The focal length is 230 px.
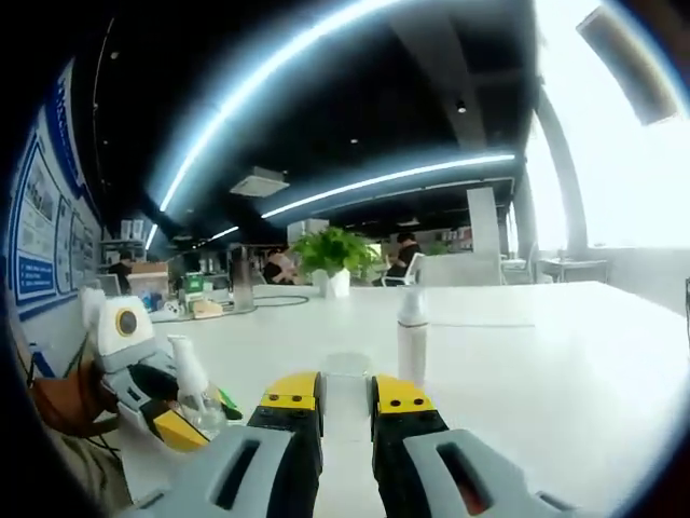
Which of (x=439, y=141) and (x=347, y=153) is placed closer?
(x=439, y=141)

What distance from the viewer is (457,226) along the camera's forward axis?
5.401m

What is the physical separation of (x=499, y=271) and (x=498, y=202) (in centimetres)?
524.1

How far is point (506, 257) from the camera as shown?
4.931 m

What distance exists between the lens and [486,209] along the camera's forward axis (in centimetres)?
483.3

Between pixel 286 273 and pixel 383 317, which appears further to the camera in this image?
pixel 286 273

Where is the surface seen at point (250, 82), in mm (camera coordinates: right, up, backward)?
(-981, 1744, -1469)

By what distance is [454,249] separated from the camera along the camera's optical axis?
5425mm

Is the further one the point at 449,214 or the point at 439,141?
the point at 449,214

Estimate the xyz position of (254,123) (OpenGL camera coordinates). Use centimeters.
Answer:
(-125.2, 180.6, -227.4)

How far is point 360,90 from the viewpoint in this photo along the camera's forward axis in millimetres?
1947

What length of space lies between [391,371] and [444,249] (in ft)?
18.628

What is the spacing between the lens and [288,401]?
0.074m

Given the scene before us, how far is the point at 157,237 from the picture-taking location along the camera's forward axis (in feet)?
13.694

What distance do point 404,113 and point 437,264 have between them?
2.216 metres

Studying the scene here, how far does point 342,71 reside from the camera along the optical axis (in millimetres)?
1661

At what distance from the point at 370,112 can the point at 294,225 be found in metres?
3.886

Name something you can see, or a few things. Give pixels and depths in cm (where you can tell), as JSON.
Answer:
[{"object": "potted plant", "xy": [333, 259], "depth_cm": 94.2}, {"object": "pump bottle", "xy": [194, 390], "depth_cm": 11.0}, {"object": "table", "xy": [561, 367]}, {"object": "small white bottle", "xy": [411, 335], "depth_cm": 23.2}]
